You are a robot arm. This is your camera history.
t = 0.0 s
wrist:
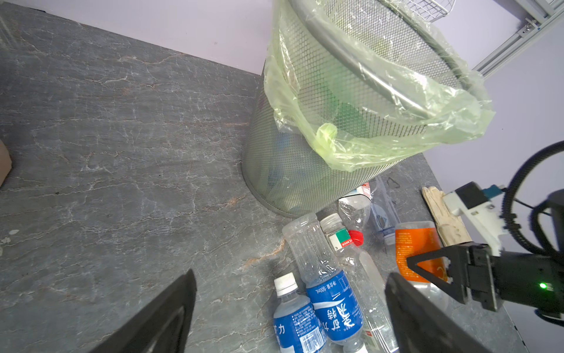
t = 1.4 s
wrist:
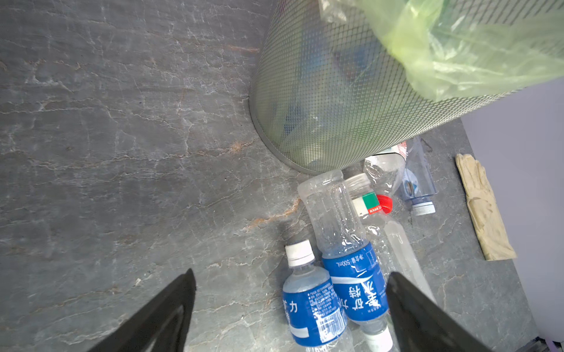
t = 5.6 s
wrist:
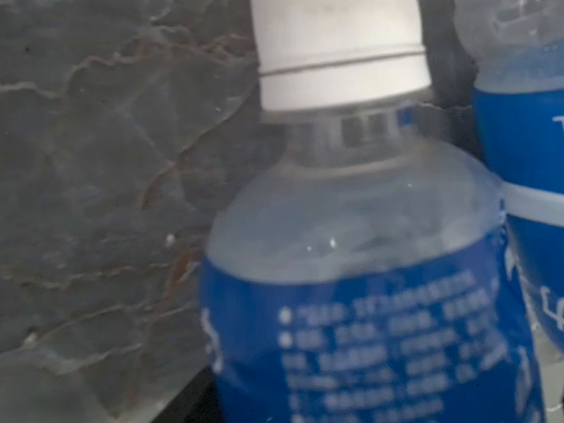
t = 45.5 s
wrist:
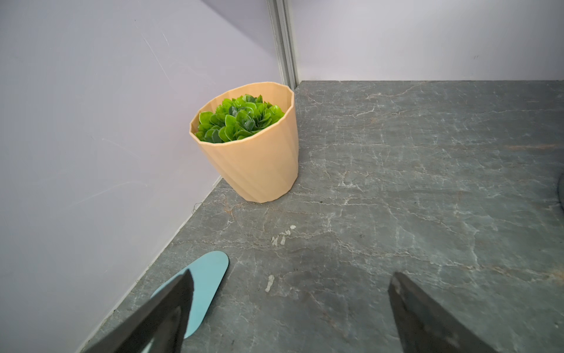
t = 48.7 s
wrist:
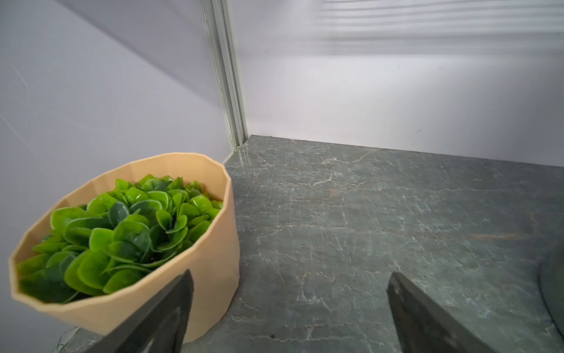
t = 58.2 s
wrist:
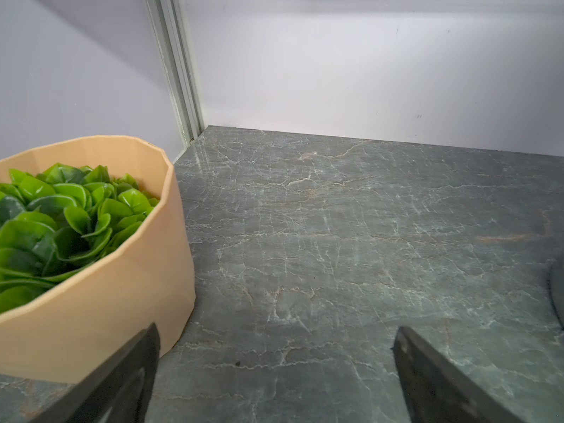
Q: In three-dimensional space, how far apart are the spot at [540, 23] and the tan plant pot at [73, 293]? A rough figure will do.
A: Roughly 51 cm.
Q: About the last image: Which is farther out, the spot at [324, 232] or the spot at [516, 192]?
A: The farther one is the spot at [516, 192].
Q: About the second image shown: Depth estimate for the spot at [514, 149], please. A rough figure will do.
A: About 55 cm.
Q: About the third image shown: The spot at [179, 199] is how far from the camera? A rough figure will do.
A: 12 cm from the camera.
